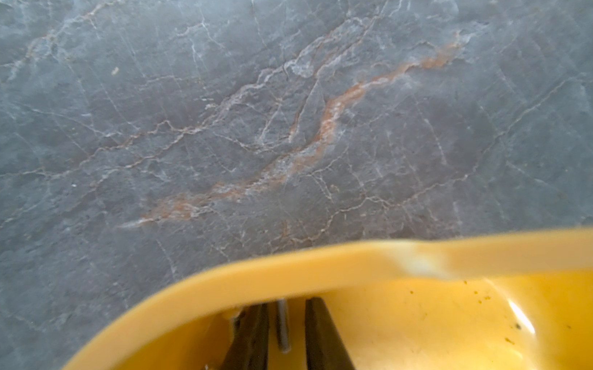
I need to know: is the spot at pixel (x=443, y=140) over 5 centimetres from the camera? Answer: Yes.
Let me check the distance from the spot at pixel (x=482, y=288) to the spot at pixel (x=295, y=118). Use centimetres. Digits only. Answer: 11.1
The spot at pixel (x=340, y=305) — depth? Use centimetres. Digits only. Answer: 10.7
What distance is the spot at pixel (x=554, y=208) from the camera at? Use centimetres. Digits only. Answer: 12.0
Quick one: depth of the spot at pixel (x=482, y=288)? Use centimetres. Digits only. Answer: 11.6
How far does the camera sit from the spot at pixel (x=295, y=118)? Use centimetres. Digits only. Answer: 11.0
